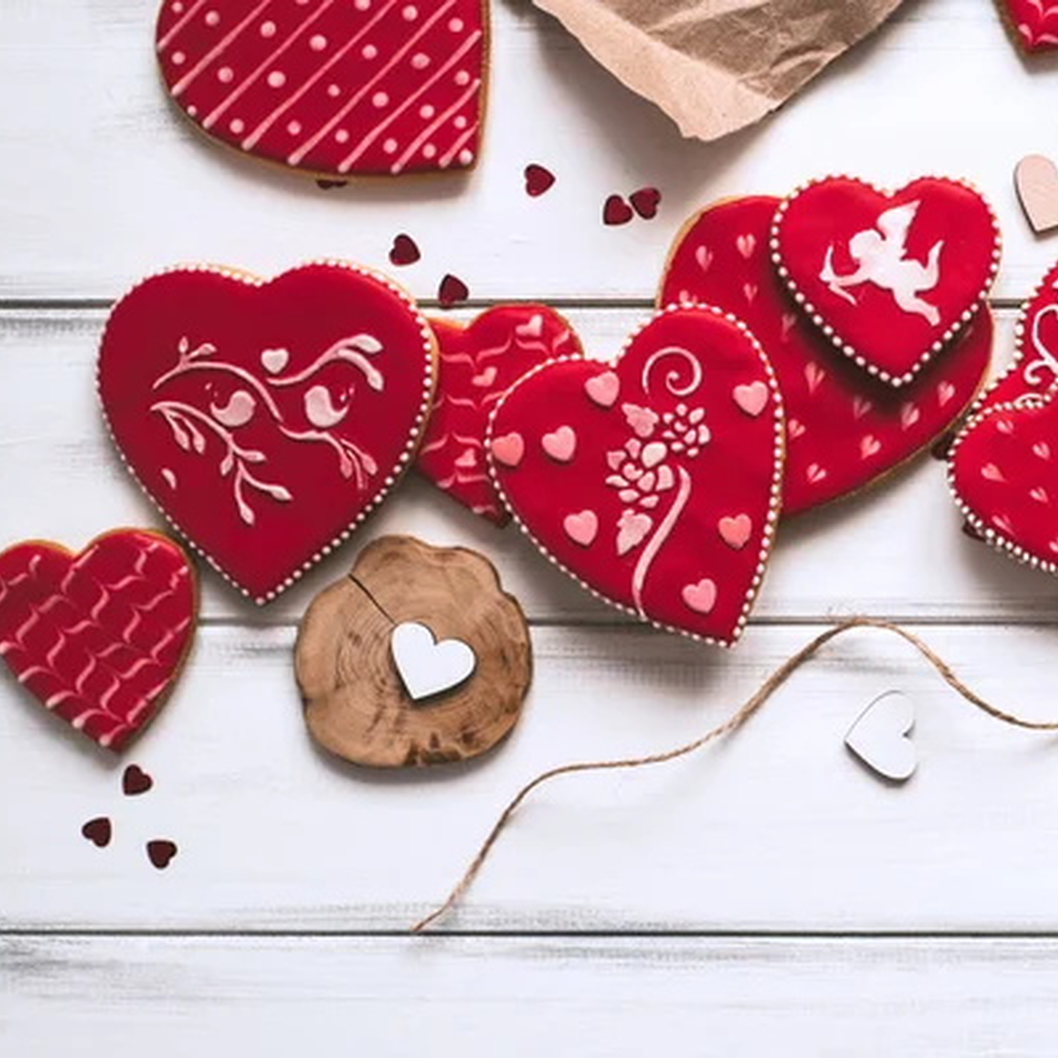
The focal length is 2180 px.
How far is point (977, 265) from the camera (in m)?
0.617
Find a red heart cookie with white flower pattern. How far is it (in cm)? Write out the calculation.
Location: (265, 408)
Edges: (112, 435), (432, 379)
Apparent size = sqrt((432 - 112)^2 + (435 - 379)^2) = 325 px
Physical size ≈ 9.3 cm
Distance = focal length * physical size / apparent size = 2180 * 9.3 / 325 = 62.4 cm
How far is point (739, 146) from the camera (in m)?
0.636
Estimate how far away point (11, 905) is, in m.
0.639
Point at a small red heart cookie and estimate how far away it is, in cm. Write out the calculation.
Location: (651, 469)
Edges: (628, 342), (704, 638)
Apparent size = sqrt((704 - 628)^2 + (638 - 342)^2) = 306 px
Physical size ≈ 8.6 cm
Distance = focal length * physical size / apparent size = 2180 * 8.6 / 306 = 61.3 cm
